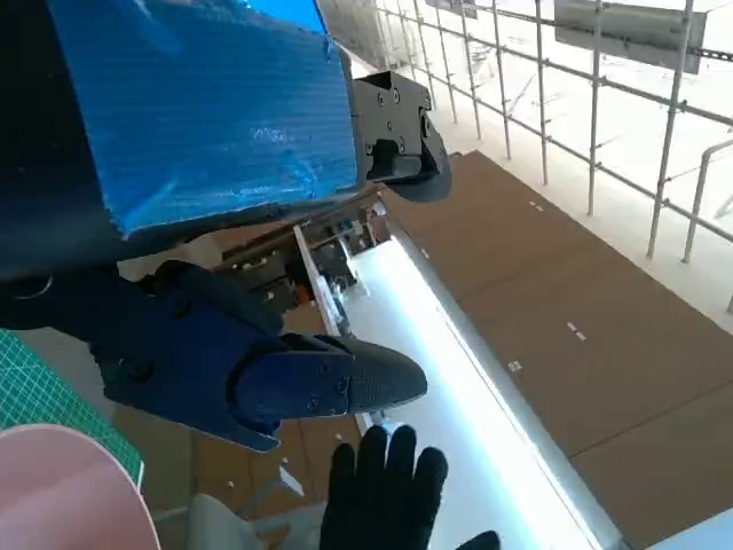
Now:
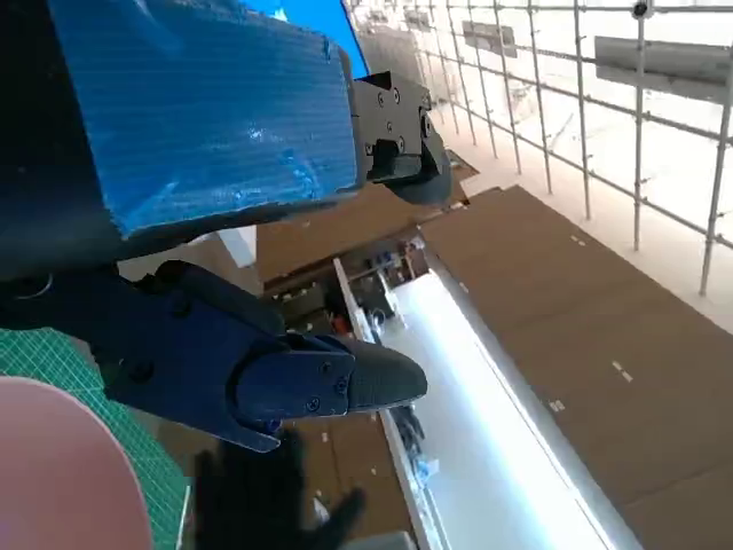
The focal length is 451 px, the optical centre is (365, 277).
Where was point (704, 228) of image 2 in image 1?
[654, 193]
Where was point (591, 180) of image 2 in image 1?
[548, 145]
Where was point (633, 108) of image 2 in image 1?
[590, 72]
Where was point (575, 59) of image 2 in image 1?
[535, 20]
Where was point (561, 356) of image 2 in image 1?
[519, 319]
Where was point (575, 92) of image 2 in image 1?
[534, 55]
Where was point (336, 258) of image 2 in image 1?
[296, 226]
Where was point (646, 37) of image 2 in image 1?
[603, 1]
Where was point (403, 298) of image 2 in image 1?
[365, 265]
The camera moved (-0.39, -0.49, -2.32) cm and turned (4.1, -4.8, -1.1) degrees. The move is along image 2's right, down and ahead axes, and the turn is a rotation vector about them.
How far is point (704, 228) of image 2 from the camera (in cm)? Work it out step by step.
Match in image 1: (654, 193)
Lens distortion: small
Without the rotation = (654, 193) rotated by (-4.1, 4.8, 1.1) degrees = (708, 228)
Disparity in x = 708 - 704 = 4 px, too small to triangulate
Depth by eye ~ 266.0 cm
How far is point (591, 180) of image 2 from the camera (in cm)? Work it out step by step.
Match in image 1: (548, 145)
Lens distortion: small
Without the rotation = (548, 145) rotated by (-4.1, 4.8, 1.1) degrees = (592, 179)
Disparity in x = 592 - 591 = 1 px, too small to triangulate
Depth by eye ~ 354.4 cm
